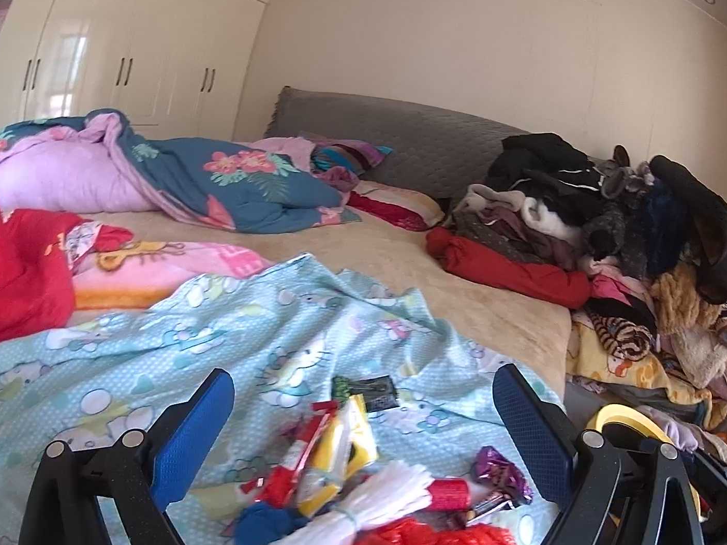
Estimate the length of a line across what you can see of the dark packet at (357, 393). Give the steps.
True size ~ 7.3 cm
Endpoints: (330, 394), (397, 393)
Size in the image = sqrt((397 - 330)**2 + (394 - 393)**2) = 67 px
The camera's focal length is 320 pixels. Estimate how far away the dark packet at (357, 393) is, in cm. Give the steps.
Distance from the camera = focal length * true size / size in the image = 320 * 7.3 / 67 = 34.9 cm
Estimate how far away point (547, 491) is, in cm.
6.2
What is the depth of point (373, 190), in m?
1.514
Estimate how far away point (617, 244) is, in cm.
73.7
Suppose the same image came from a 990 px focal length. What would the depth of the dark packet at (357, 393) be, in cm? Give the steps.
Distance from the camera = focal length * true size / size in the image = 990 * 7.3 / 67 = 107.9 cm
